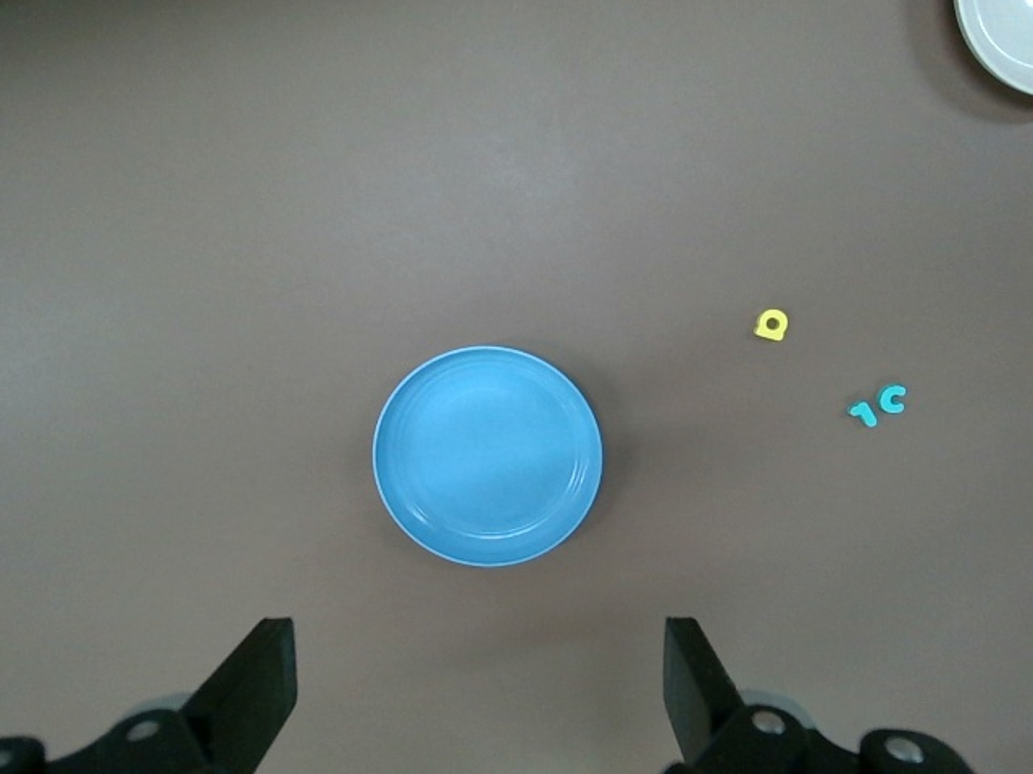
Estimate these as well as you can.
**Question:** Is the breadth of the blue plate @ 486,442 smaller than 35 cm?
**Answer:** Yep

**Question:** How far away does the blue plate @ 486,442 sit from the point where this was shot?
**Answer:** That's 55.7 cm.

